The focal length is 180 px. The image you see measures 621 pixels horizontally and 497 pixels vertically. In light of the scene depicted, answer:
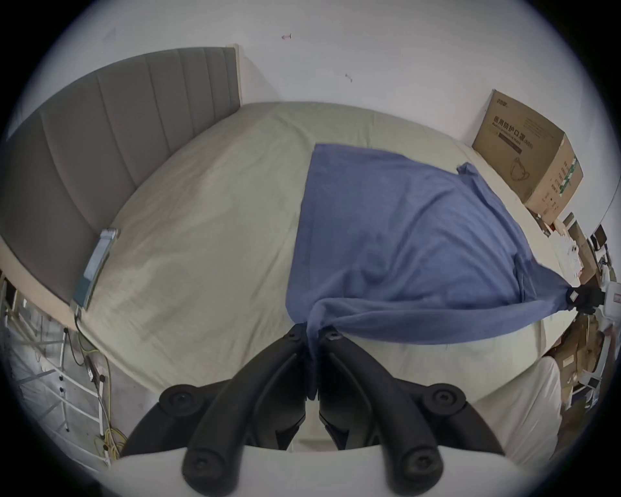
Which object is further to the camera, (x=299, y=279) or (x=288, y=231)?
(x=288, y=231)

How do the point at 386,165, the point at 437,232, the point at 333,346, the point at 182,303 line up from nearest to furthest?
the point at 333,346, the point at 182,303, the point at 437,232, the point at 386,165

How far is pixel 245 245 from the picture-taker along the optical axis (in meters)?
0.230

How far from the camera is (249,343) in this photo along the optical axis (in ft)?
0.531

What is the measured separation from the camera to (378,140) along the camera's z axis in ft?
1.560

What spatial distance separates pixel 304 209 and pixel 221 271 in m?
0.147

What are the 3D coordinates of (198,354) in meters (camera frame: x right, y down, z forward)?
(-0.117, 0.109, 0.147)

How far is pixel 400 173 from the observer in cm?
35.6

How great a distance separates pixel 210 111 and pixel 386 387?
0.874 m

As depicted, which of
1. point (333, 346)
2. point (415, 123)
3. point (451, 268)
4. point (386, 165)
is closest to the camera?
point (333, 346)

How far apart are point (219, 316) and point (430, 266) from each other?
27.4 cm

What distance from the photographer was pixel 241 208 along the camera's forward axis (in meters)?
0.269

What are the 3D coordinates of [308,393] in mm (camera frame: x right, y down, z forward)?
(-1, 82, 84)

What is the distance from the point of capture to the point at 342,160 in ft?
1.203

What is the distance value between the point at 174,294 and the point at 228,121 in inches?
27.59

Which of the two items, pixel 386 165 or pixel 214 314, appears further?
pixel 386 165

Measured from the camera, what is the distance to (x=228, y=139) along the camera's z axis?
0.438m

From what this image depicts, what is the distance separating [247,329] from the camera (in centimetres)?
17.0

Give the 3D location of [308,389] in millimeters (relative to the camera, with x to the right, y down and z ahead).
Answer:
(-1, 79, 84)

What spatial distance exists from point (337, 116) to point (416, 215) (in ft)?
1.872

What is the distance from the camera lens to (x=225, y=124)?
546 mm

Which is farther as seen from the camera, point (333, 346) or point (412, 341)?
point (412, 341)

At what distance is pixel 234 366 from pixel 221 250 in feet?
0.471
